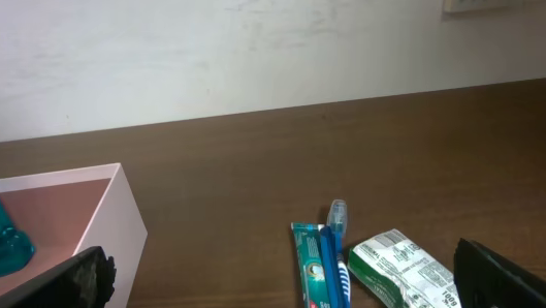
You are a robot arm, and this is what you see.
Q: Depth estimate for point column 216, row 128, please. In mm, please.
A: About 579 mm.
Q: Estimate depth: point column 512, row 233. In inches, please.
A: Roughly 12.6 in from the viewpoint.
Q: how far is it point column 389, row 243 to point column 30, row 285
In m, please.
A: Looks like 0.262 m.
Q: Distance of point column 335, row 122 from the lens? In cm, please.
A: 55.6 cm.
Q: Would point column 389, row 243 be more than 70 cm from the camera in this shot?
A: no
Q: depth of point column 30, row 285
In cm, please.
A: The depth is 7.1 cm.
